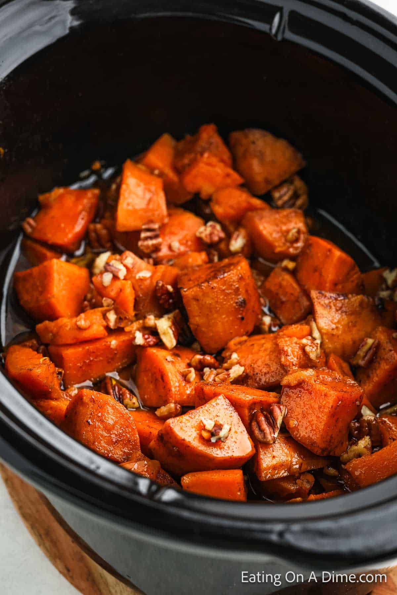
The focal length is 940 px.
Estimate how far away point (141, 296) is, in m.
0.520
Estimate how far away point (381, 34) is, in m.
0.497
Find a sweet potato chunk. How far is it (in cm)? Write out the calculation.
Position in the image: (198, 449)
Edge pixels: (151, 450), (247, 434)
Span in the image = sqrt((247 - 151)**2 + (450 - 434)**2) = 97 px
Physical span ~ 4.5 cm
Depth = focal length * physical span / span in the image = 940 * 4.5 / 97 = 43.6 cm
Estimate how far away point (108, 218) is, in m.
0.566
